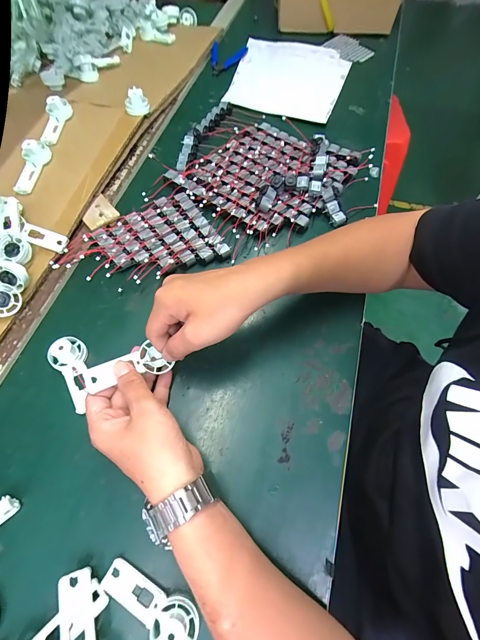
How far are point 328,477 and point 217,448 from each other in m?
0.121

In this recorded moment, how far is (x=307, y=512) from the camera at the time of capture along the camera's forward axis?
305 millimetres

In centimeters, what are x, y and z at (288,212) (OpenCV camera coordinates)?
(7.3, -16.3, 46.2)

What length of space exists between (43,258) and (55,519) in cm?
31.2

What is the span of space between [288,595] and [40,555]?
0.763 ft

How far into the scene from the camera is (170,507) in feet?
0.751

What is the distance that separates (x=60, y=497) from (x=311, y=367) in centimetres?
30.2

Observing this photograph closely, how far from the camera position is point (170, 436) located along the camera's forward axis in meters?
0.254

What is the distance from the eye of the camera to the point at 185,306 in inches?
10.83

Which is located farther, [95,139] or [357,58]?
[357,58]

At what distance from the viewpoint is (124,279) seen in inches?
15.97

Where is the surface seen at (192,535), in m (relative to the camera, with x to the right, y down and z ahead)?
(-0.035, 0.160, 0.225)

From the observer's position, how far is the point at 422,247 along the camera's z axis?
1.131 feet

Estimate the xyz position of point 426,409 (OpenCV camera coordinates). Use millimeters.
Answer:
(192, 92, 313)

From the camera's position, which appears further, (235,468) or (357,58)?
(357,58)

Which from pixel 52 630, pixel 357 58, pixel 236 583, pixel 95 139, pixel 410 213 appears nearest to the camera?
pixel 236 583

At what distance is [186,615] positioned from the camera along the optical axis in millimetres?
260

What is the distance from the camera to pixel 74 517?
30.4 cm

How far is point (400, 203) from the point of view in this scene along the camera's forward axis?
156.6cm

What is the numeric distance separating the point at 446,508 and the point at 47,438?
0.380m

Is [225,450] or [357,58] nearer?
[225,450]

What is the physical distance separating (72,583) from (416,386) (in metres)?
0.440

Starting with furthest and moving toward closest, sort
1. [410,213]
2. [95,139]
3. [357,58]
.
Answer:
[357,58] > [95,139] > [410,213]
